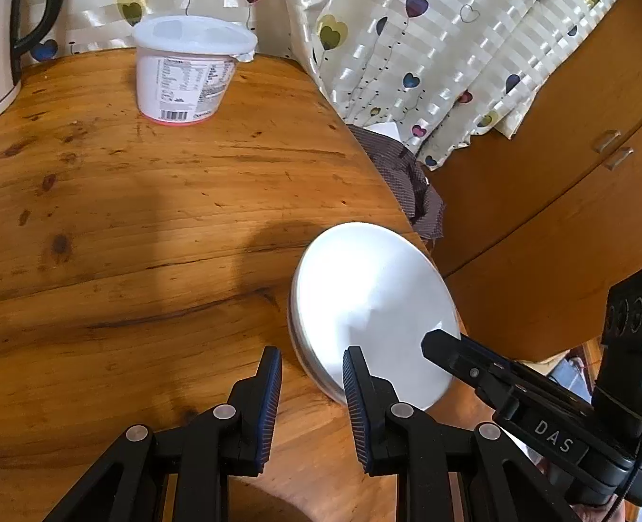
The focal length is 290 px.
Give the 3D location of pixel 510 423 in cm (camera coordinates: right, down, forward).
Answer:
(8.0, 6.5, 8.8)

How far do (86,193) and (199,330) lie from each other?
0.138 meters

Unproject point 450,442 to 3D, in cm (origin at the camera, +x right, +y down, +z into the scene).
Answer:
(3.6, 4.8, 6.2)

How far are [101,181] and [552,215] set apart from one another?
935mm

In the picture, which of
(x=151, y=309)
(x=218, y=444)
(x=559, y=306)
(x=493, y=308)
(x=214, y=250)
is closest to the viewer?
(x=218, y=444)

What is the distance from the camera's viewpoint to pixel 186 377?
142 mm

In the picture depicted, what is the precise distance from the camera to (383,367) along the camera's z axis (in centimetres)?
16.2

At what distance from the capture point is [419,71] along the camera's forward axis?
616 mm

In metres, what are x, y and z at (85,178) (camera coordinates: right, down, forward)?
(-0.181, -0.069, 0.166)

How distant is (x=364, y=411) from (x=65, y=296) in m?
0.176

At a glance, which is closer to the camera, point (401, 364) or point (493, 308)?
point (401, 364)

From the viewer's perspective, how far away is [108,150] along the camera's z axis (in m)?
0.186

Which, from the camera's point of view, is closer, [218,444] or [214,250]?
[218,444]

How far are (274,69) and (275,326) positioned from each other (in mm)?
401

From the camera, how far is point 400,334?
0.554 feet

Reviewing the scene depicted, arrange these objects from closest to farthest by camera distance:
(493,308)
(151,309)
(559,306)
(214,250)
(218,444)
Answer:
(218,444)
(151,309)
(214,250)
(559,306)
(493,308)

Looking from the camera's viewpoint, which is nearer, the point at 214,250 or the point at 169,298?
the point at 169,298

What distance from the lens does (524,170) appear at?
66.5 cm

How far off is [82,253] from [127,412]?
0.105m

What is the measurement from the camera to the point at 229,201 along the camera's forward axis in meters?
0.217

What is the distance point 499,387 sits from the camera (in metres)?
0.109

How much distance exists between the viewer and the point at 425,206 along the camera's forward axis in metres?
0.644

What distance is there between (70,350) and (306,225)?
19.6 cm
